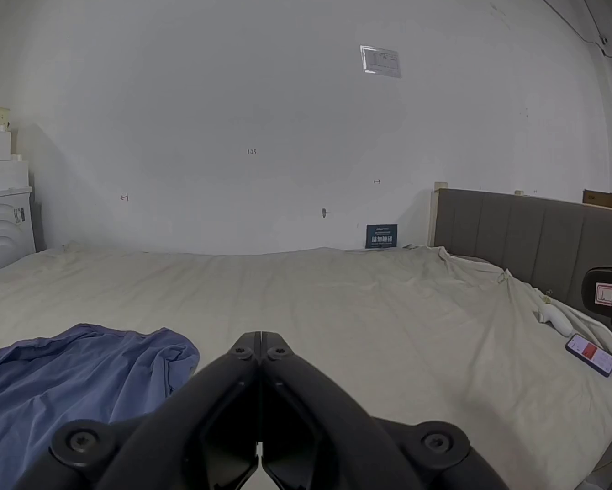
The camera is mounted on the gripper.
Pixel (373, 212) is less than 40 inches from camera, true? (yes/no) No
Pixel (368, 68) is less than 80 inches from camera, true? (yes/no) Yes
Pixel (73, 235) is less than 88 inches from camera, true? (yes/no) Yes
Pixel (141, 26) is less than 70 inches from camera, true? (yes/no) Yes
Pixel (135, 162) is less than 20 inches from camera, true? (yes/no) No
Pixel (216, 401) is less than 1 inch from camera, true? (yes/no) No
